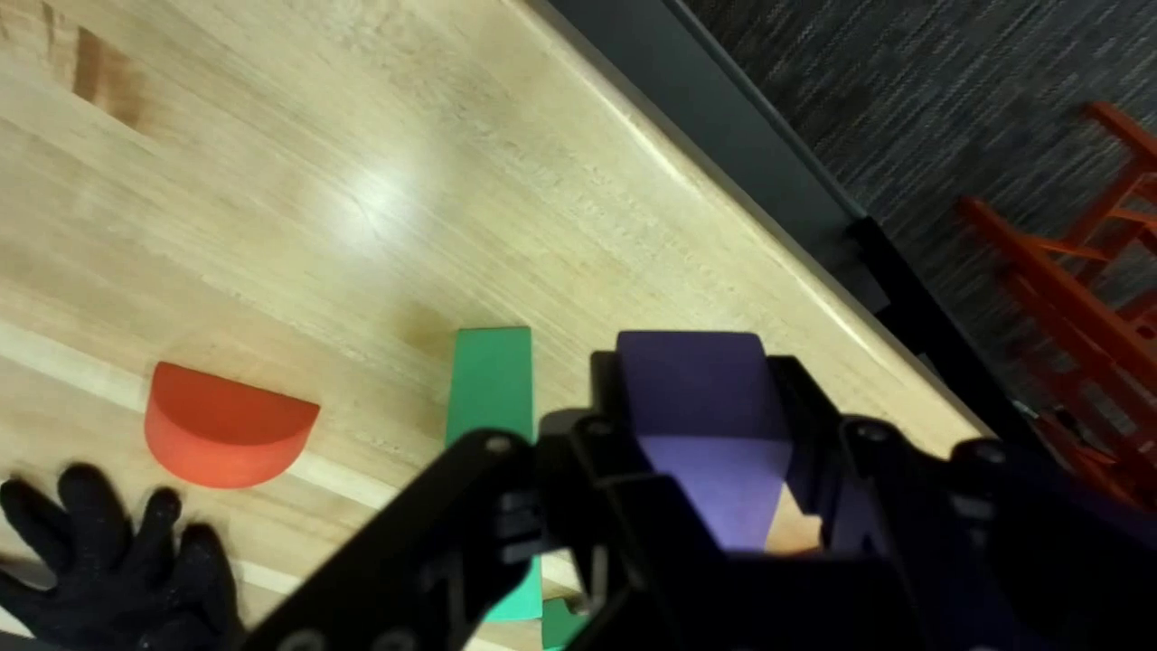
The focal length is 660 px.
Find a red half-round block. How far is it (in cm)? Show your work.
Location: (230, 435)
Endpoints: (209, 487), (238, 382)
Apparent size = √((238 - 209)² + (487 - 382)²) = 109 px
Physical size ≈ 5.3 cm
Depth = focal length · physical size / apparent size = 660 · 5.3 / 109 = 32.1 cm
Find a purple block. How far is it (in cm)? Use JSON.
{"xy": [714, 479], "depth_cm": 15.1}
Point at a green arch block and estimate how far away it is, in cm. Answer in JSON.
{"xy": [492, 384], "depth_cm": 29.8}
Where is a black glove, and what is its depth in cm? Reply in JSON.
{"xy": [118, 560], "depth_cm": 40.7}
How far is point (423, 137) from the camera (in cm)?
26.2
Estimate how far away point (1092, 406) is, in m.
1.689
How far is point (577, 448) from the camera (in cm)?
11.8
